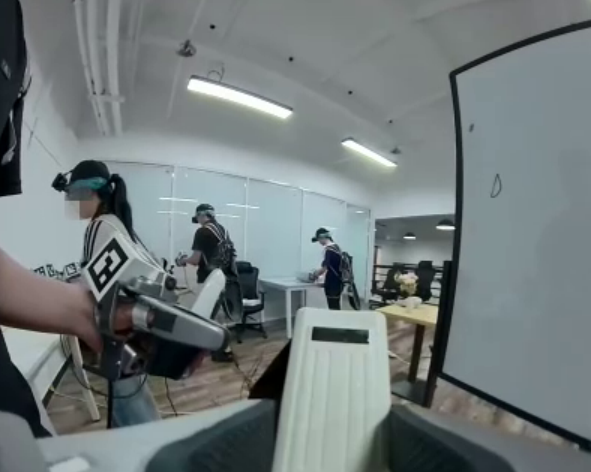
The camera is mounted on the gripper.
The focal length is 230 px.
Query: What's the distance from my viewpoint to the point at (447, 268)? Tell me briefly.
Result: It's about 21.7 in away.
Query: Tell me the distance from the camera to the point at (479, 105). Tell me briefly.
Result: Its depth is about 20.3 in.
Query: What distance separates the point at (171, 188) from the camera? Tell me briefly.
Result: 146.0 in.
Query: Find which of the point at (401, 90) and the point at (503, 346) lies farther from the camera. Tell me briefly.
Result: The point at (401, 90) is farther.
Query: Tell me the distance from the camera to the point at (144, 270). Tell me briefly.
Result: Estimated at 10.5 in.
